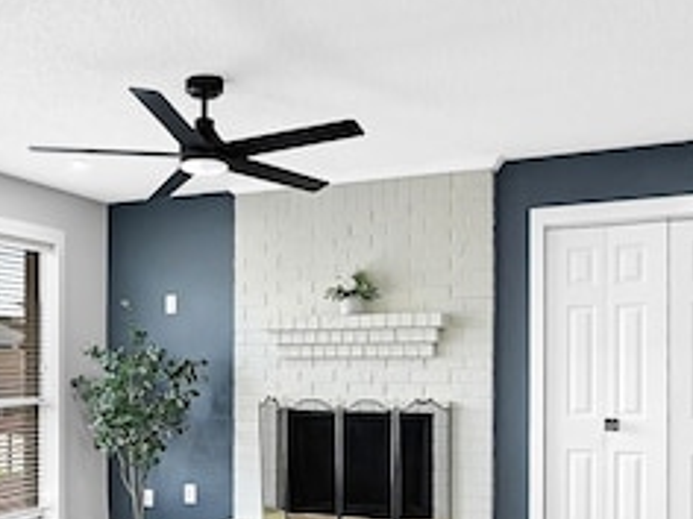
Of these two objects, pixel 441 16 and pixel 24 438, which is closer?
pixel 441 16

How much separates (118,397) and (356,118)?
2.34 meters

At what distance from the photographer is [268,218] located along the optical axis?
220 inches

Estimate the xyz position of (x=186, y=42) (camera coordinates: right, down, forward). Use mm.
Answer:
(-605, -783, 3160)

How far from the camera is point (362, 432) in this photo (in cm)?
517

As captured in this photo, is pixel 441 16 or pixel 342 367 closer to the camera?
pixel 441 16

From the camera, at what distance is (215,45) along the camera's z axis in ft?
10.5

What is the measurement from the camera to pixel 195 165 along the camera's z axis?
3392mm

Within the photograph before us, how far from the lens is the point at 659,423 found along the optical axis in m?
4.73

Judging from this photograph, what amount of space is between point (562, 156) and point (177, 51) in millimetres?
2628

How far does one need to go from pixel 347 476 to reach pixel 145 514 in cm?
164

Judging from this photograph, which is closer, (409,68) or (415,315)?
(409,68)

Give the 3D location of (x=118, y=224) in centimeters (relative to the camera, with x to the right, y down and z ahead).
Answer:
(-168, -24, 605)

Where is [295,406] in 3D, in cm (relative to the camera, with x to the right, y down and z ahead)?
(-35, 97, 534)

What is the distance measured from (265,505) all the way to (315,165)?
218 cm

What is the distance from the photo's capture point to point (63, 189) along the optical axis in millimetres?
5512

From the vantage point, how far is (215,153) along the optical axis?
3.27 metres

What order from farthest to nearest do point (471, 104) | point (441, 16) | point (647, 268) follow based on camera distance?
point (647, 268) > point (471, 104) > point (441, 16)

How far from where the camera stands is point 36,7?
2.81 meters

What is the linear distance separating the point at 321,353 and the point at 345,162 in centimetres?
121

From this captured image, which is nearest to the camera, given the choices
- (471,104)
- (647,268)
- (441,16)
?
(441,16)

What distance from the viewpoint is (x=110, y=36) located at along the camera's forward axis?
3074 mm

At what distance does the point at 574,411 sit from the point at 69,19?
3.46 meters
